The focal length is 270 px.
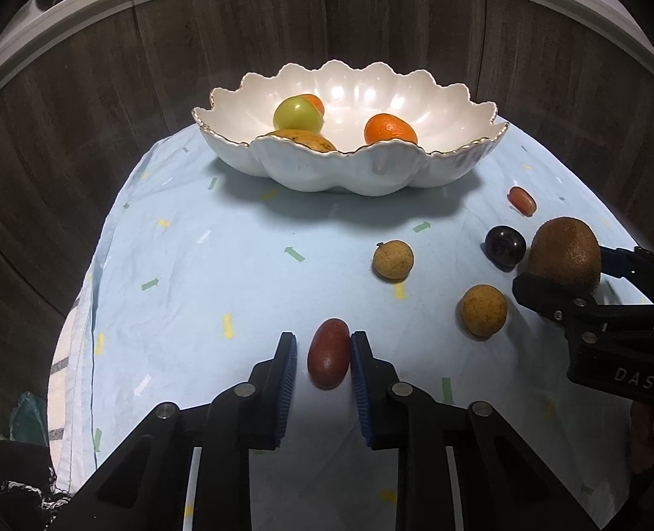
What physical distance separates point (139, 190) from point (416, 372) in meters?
0.293

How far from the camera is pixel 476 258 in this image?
0.156 metres

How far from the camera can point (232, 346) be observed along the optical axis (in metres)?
0.126

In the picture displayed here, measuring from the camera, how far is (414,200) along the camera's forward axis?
0.637 ft

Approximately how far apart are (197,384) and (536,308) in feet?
0.577

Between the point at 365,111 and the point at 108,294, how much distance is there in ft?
1.104

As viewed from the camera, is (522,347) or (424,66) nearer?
(522,347)

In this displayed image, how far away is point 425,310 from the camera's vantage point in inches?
5.36

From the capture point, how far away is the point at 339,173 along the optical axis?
0.144 metres

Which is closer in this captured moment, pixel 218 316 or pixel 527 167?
pixel 218 316

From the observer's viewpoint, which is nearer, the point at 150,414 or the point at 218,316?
the point at 150,414

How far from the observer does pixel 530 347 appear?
0.374ft

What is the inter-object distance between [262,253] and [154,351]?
0.091 metres

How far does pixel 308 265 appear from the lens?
0.158m

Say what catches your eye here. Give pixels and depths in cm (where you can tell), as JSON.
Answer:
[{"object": "dark plum", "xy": [503, 245], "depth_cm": 14.1}, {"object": "white scalloped bowl", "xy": [451, 111], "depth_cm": 23.9}, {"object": "light blue cloth", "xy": [239, 259], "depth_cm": 16.3}, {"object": "brown kiwi", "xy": [563, 257]}, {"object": "small red oblong fruit", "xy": [327, 357], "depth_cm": 10.9}]

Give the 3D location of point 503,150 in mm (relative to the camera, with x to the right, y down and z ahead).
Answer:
(218, -144, 255)

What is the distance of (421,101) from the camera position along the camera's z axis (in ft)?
0.882

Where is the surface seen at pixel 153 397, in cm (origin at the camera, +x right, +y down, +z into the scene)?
(-9.0, 6.9, 10.5)
